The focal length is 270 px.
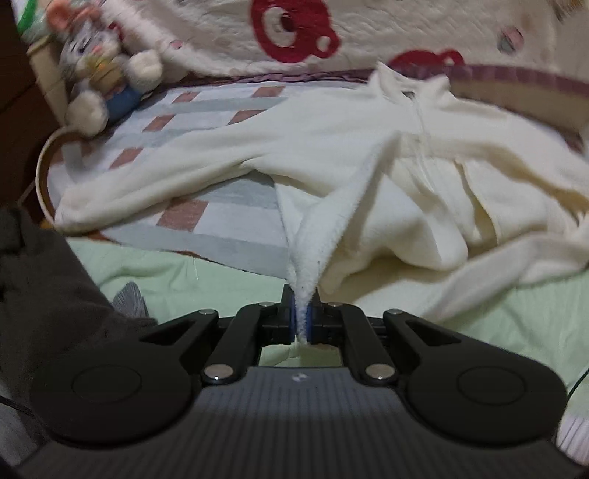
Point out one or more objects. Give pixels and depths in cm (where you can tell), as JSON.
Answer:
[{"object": "cream fleece garment", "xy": [368, 165]}, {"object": "checked bed sheet", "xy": [228, 206], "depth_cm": 38.6}, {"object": "plush toy", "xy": [99, 74], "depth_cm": 49.4}, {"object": "pale green sheet", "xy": [205, 272], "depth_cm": 30.8}]

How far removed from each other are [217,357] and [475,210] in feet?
1.18

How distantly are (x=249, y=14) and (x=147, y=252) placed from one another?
609 millimetres

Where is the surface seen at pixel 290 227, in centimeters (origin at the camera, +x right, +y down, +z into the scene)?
(-1.3, -0.4, 33.9)

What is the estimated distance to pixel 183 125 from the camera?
21.87 inches

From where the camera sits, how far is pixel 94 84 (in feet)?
1.63

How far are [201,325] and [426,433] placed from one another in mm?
74

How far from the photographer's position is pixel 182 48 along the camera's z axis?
24.41 inches

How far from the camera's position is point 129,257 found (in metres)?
0.33

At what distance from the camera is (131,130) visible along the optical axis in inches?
23.32

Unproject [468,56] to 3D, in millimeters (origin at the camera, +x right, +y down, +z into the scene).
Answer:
(394, -409, 461)

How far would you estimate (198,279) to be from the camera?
30.2 centimetres

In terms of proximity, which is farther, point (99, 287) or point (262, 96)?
point (262, 96)

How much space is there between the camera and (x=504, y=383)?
0.05 metres

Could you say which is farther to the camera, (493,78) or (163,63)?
(163,63)

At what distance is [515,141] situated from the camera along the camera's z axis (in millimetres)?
402

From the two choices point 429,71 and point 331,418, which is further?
point 429,71

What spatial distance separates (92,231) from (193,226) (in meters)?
0.22
